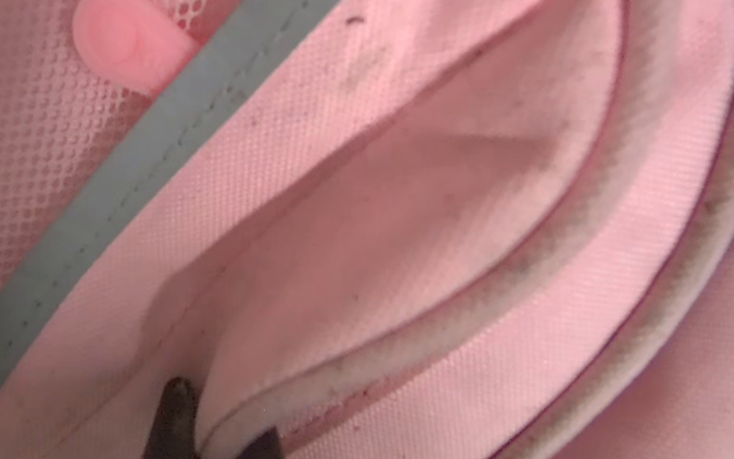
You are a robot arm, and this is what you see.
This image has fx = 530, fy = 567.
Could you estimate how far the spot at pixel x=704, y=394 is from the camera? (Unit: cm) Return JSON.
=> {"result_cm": 11.0}
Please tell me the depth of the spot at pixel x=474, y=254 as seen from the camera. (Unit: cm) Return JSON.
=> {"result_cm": 8.1}
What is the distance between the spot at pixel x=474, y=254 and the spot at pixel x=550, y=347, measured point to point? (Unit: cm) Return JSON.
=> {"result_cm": 2.7}
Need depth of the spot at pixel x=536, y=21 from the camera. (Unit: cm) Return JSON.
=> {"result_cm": 7.1}
